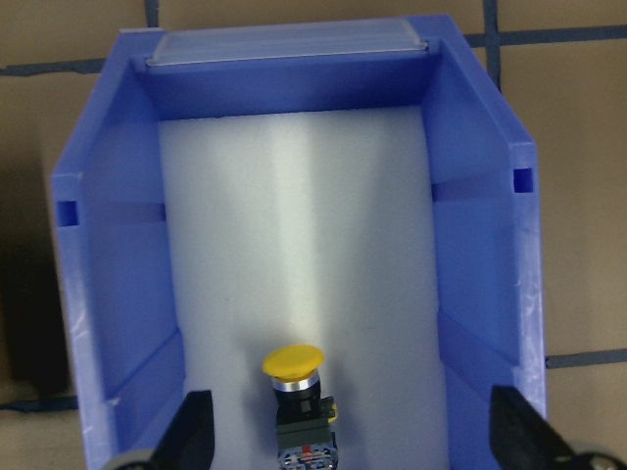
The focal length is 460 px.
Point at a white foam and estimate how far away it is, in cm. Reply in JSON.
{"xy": [301, 224], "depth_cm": 29.9}
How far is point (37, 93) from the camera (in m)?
0.32
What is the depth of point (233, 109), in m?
0.29
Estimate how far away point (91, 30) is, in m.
0.32
